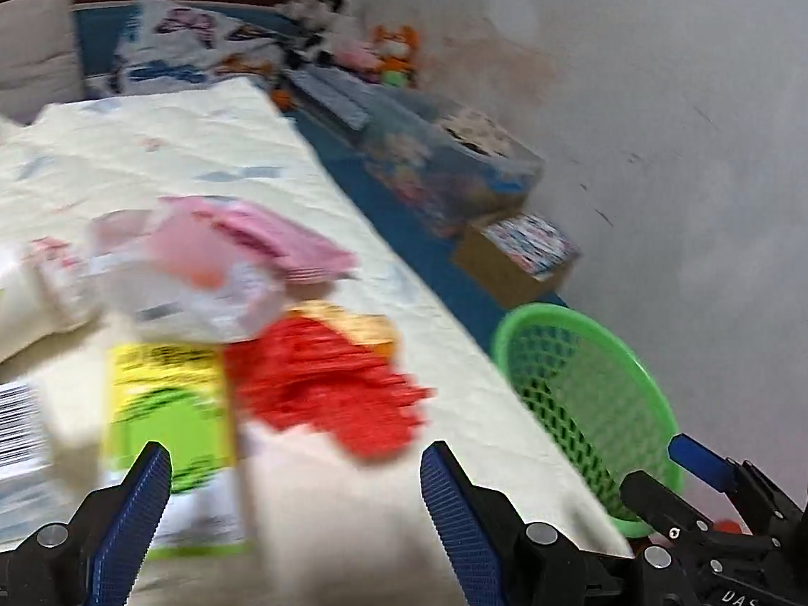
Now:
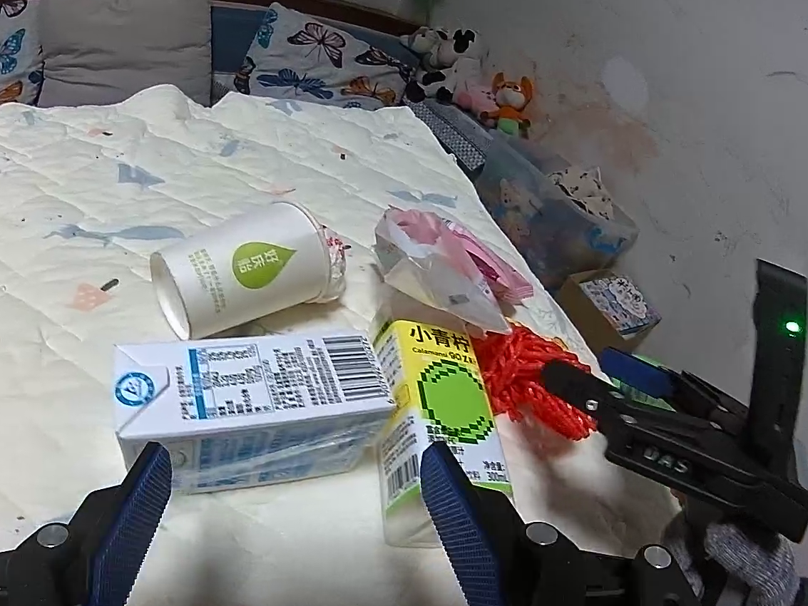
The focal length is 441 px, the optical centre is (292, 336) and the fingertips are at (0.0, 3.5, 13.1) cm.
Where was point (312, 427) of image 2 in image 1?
out of view
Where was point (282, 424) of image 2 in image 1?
out of view
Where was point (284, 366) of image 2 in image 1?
out of view
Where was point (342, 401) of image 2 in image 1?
out of view
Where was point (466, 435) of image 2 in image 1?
[179, 483]
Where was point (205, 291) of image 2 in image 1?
out of view
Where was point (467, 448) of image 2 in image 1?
[175, 501]
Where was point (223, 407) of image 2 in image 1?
out of view
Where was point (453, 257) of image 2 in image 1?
[169, 256]
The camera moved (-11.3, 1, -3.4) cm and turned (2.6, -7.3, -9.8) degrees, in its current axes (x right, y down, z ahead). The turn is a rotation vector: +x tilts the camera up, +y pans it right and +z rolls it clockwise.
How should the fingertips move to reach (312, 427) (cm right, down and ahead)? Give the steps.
Same point in image 1: out of view, so can't triangulate
Estimated depth ≈ 16.2 cm
Right of the camera = (x − centre x) × depth / focal length = (312 − 292) × 16.2 / 441 = 0.7 cm
Down from the camera = (y − centre y) × depth / focal length = (427 − 336) × 16.2 / 441 = 3.3 cm
From the fingertips = (right, down, depth) − fingertips = (0.7, 3.3, 16.2) − (0.0, 3.5, 13.1) = (0.7, -0.2, 3.1) cm
Between the fingers? no
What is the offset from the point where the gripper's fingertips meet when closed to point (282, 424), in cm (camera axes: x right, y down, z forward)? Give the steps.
Same point in image 1: out of view, so can't triangulate
Estimated depth ≈ 15.3 cm
Right of the camera = (x − centre x) × depth / focal length = (282 − 292) × 15.3 / 441 = -0.3 cm
Down from the camera = (y − centre y) × depth / focal length = (424 − 336) × 15.3 / 441 = 3.1 cm
From the fingertips = (right, down, depth) − fingertips = (-0.3, 3.1, 15.3) − (0.0, 3.5, 13.1) = (-0.3, -0.4, 2.2) cm
Between the fingers? no
